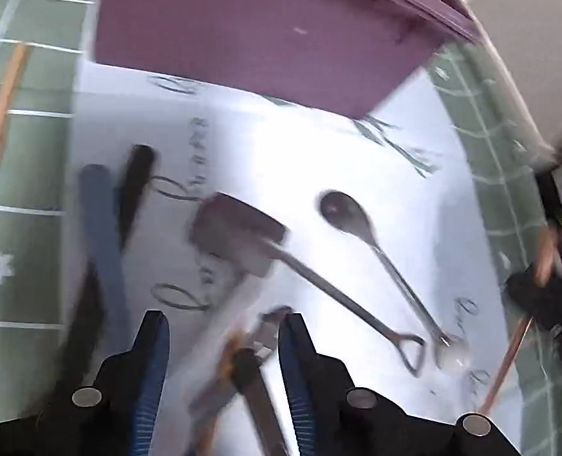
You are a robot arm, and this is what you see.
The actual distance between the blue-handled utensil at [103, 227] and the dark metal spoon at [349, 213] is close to 0.133 m.
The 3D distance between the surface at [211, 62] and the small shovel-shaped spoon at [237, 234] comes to 0.092 m.
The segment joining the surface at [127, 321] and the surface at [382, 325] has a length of 0.133 m.
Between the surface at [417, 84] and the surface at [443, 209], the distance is 0.125 m.
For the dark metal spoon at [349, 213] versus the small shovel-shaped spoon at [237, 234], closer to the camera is the small shovel-shaped spoon.
